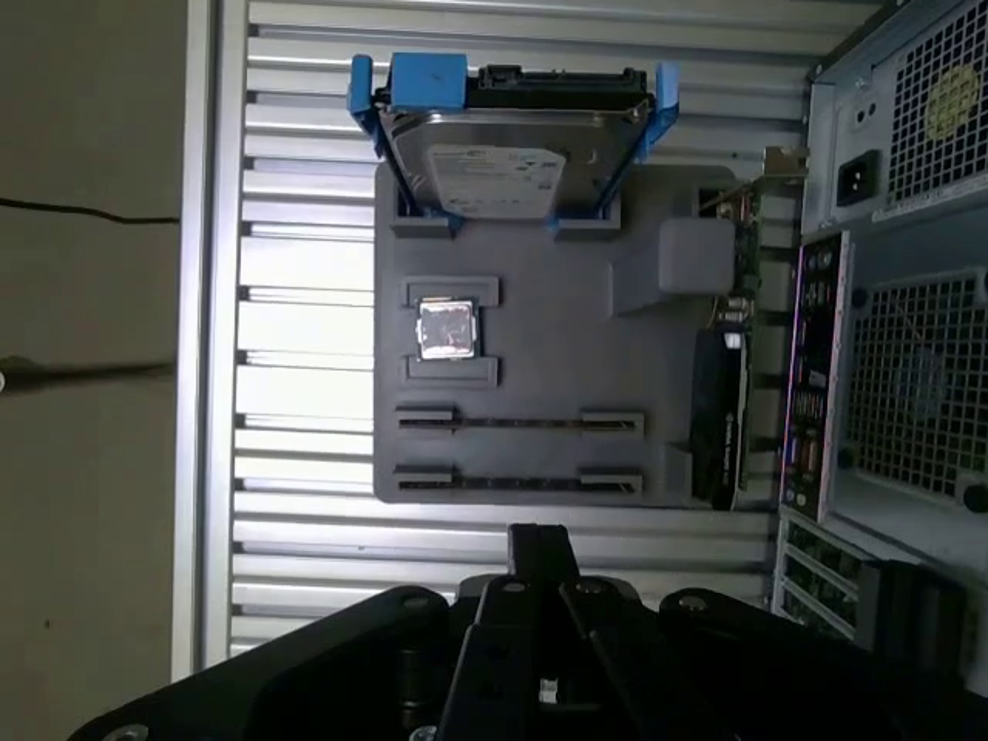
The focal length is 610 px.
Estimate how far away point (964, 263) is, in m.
0.24
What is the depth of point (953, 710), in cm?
7.6
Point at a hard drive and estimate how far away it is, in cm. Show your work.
Position in the image: (499, 142)
Endpoints: (368, 131), (651, 146)
Apparent size = √((651 − 368)² + (146 − 131)²) = 283 px
True size ≈ 11.3 cm
Distance from the camera = focal length × true size / apparent size = 610 × 11.3 / 283 = 24.4 cm
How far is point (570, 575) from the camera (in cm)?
13.1
